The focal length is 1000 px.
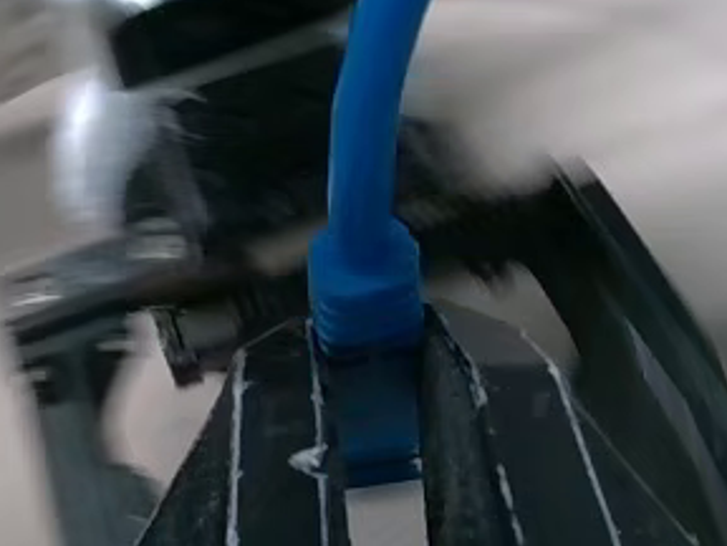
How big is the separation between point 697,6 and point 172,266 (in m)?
0.179

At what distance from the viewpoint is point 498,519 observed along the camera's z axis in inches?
2.67

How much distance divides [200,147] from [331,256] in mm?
52

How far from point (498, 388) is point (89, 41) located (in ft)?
0.231

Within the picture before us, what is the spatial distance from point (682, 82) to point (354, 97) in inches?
7.15

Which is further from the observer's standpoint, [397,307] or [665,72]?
[665,72]

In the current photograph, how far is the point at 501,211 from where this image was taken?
0.488ft

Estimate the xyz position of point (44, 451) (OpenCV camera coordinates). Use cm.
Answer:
(-4.4, 2.5, 13.5)

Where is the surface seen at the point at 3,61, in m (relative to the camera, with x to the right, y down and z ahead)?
(-0.078, -0.045, 0.207)

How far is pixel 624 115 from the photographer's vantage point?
0.233m

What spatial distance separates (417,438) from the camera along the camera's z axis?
3.69 inches

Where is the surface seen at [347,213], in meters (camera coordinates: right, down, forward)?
(-0.002, -0.005, 0.085)

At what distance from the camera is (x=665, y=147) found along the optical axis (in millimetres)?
223

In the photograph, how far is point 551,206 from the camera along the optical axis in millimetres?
152

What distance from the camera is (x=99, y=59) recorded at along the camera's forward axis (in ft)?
0.396

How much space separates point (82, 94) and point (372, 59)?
3.53 inches

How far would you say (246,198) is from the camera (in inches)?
5.40

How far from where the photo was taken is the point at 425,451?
0.294 ft

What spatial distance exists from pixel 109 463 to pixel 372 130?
76mm
